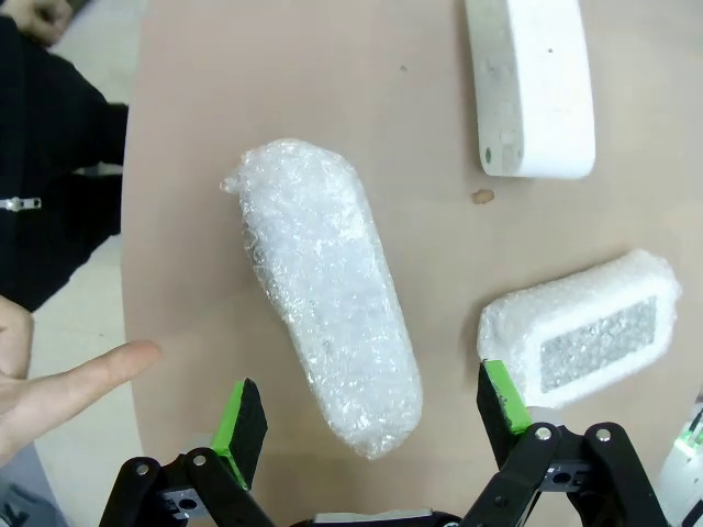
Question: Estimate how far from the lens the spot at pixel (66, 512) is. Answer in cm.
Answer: About 136.0 cm.

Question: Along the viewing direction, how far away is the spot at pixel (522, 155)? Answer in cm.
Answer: It's about 18.3 cm away.

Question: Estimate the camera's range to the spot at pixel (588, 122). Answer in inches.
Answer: The camera is 6.9 in from the spot at pixel (588, 122).

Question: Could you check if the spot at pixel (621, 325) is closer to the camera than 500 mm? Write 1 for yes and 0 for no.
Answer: 1

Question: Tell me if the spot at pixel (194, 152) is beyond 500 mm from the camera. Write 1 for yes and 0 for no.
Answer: 0

